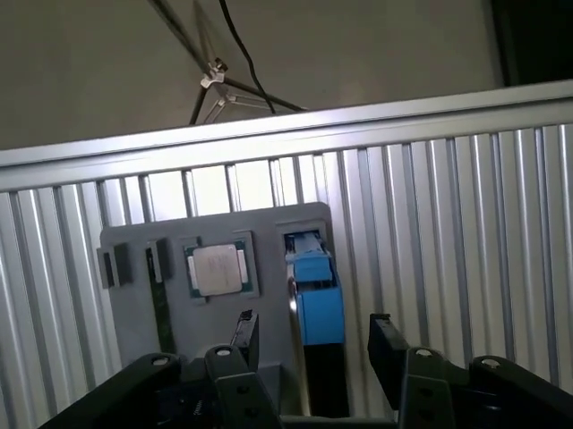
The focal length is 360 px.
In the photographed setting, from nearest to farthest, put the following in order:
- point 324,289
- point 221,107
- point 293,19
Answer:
1. point 324,289
2. point 221,107
3. point 293,19

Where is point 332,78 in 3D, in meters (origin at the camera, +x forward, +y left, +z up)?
(1.090, -0.144, 0.437)

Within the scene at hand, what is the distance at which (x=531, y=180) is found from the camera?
1.042 feet

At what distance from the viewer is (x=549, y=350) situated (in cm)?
32.5

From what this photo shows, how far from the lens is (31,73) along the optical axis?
3.667 ft

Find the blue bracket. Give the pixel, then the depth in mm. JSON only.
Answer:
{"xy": [318, 299], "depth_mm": 164}

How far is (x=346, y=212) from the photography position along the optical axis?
0.319 meters

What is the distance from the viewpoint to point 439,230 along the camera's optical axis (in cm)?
32.0

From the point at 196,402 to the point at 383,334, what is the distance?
2.77 inches

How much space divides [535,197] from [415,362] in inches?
11.40

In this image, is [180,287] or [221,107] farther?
[221,107]

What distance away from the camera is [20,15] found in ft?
3.637

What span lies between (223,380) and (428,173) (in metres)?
0.279

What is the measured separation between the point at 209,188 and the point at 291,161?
0.076m

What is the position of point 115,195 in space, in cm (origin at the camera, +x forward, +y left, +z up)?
(31.6, 15.2, 2.2)

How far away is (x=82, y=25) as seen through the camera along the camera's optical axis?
1.104 meters

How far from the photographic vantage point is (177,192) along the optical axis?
316 mm

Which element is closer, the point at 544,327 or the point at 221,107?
the point at 544,327
